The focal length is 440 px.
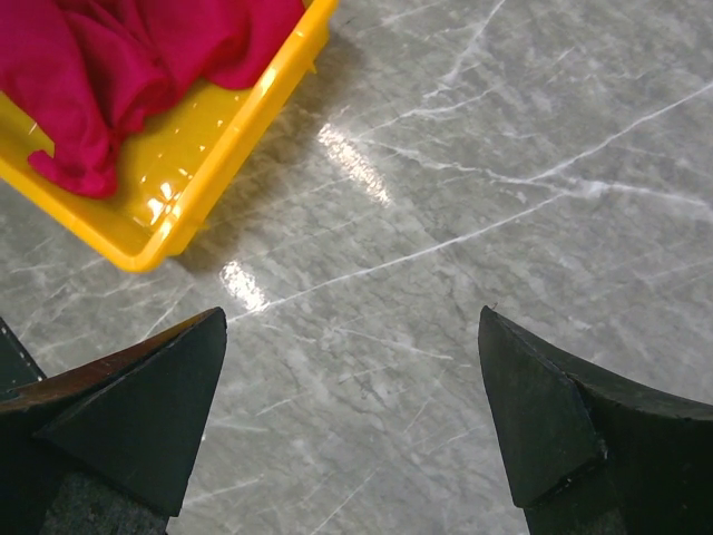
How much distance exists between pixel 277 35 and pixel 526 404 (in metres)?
0.32

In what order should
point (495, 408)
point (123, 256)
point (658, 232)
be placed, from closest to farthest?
point (495, 408) < point (123, 256) < point (658, 232)

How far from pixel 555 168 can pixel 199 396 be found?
0.999ft

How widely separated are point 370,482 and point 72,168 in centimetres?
33.6

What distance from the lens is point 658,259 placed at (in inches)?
12.78

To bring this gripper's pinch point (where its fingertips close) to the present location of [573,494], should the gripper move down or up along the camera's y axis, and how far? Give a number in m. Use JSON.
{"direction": "down", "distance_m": 0.024}

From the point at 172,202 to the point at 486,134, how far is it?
0.846 ft

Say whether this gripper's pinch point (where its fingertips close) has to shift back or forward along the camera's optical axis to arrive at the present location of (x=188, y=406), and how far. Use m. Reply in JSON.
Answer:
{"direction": "back", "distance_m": 0.031}

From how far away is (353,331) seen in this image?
1.123ft

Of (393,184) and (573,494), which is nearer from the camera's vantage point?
(573,494)

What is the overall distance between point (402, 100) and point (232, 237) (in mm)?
175

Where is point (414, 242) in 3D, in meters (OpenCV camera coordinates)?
(0.039, -0.018, 0.341)

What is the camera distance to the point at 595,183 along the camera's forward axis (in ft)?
1.08

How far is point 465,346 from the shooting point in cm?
33.4

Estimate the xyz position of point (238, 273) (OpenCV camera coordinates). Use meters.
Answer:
(-0.101, 0.007, 0.352)

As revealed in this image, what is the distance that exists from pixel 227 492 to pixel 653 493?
1.165ft

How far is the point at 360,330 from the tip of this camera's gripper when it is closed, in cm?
19.5

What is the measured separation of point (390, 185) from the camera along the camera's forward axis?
34.4 cm

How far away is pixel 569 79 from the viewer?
335 millimetres

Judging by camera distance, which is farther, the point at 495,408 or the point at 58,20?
the point at 58,20

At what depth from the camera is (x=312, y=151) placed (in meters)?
0.35

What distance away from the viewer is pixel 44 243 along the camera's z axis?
0.37 meters

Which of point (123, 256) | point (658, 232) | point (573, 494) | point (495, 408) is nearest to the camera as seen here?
point (573, 494)

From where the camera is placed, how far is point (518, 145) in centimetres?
33.7

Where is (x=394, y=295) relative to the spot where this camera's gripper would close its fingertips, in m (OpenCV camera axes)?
(0.028, 0.005, 0.191)

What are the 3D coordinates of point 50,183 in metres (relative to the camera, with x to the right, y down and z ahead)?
(-0.233, -0.061, 0.321)
